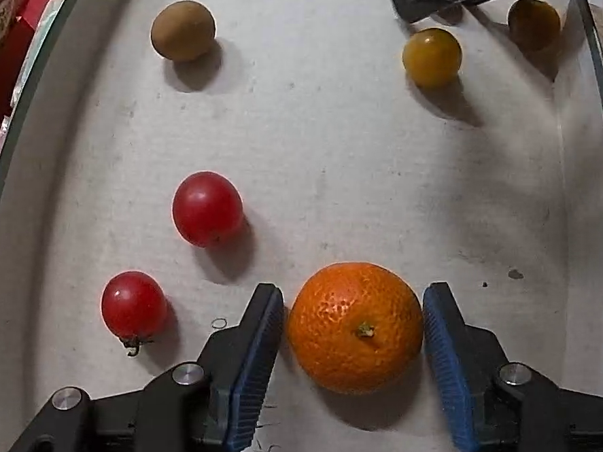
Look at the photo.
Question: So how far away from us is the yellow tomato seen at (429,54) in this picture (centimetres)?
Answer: 14.0 cm

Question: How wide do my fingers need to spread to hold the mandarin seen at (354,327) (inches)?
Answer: 1.3 in

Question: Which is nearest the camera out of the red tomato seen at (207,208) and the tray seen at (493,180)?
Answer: The red tomato

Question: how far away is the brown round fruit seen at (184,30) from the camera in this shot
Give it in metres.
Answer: 0.139 m

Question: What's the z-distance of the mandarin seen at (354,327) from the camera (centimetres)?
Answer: 9.7 cm

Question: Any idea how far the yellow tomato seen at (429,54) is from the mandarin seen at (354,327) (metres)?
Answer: 0.094 m

